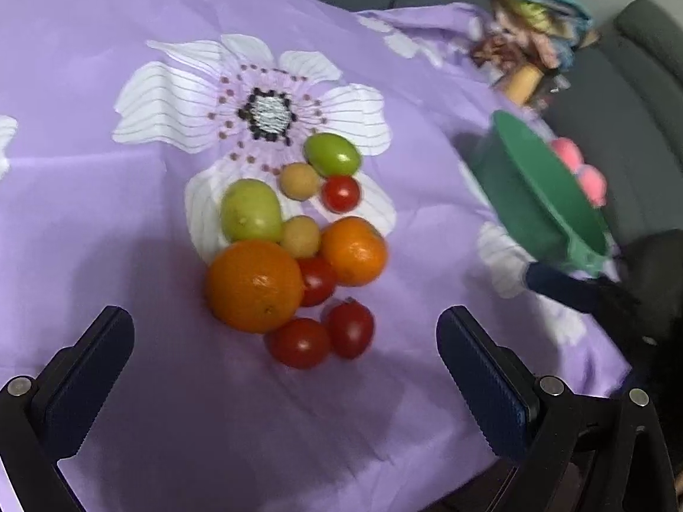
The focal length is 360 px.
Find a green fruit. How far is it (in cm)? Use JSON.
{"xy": [252, 212], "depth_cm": 19.1}
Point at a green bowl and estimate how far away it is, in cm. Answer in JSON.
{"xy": [541, 202], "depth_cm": 25.2}
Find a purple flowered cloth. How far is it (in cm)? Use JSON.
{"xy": [32, 149], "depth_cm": 17.7}
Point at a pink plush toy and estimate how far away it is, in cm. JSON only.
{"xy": [563, 146], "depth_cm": 59.4}
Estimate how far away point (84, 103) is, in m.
0.214
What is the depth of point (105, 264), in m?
0.154
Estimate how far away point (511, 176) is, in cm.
27.6
